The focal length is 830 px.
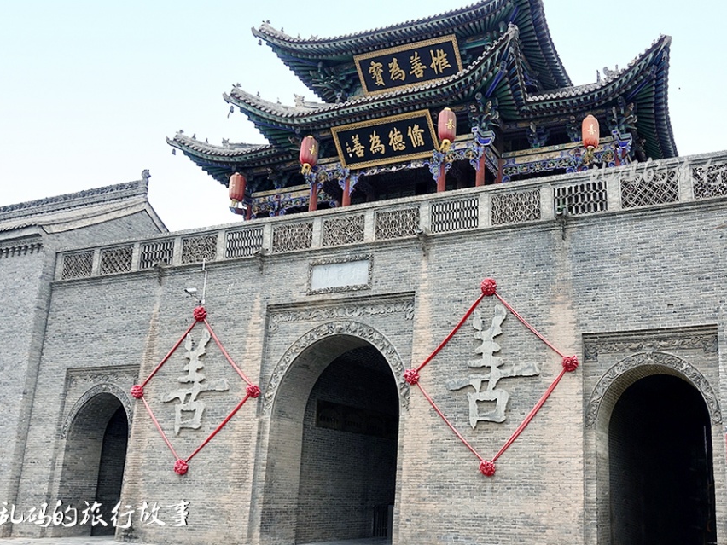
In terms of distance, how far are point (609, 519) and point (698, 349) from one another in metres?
2.48

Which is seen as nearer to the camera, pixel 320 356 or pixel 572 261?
pixel 572 261

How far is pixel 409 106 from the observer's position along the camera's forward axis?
14727 millimetres

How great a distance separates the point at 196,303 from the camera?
14.1 metres

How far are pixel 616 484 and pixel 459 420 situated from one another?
232 centimetres

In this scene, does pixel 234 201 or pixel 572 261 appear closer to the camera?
pixel 572 261

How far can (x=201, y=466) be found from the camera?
1311cm

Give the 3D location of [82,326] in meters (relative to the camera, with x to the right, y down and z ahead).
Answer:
(-5.15, 0.98, 15.20)

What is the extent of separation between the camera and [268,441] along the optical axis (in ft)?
42.0

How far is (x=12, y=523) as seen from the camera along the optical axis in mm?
14517

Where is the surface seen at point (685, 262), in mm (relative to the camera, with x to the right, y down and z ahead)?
(4087, -130, 10450)

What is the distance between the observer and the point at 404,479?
11401 mm

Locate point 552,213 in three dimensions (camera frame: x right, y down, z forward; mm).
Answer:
(2645, -824, 11544)

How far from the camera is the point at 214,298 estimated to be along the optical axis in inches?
547

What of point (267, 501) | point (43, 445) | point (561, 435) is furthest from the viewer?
point (43, 445)

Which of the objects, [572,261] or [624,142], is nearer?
[572,261]

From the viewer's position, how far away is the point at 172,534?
1297cm

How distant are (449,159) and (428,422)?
5.29 m

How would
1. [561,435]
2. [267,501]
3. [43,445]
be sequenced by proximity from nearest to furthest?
[561,435] → [267,501] → [43,445]

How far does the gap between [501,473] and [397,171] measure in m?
6.99

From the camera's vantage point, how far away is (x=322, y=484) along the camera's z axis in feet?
45.5

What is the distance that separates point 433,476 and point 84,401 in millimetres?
6969

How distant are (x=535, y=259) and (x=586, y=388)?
75.1 inches
